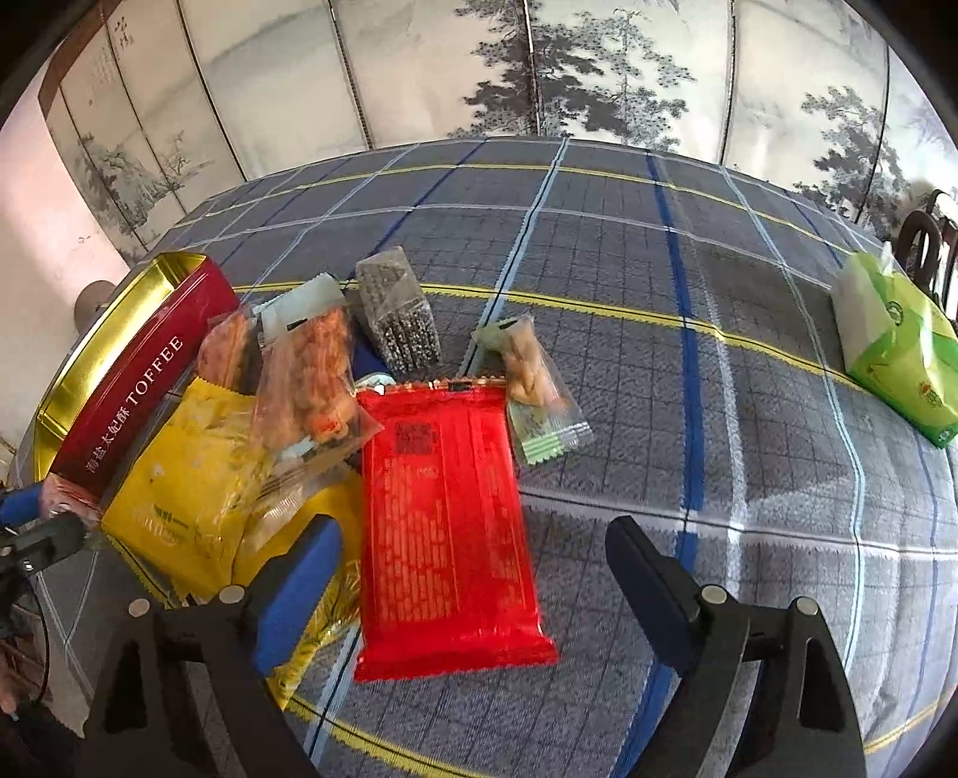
Is the dark speckled packet at column 399, row 318 thinner than 0.06 m across? Yes.
What 3D move in camera directions (left/right, up/down, forward/back) takes the dark speckled packet at column 399, row 318 to the position of the flat red packet at column 443, row 521? Roughly is fine. Right by 0.02 m, down by 0.07 m, back by 0.03 m.
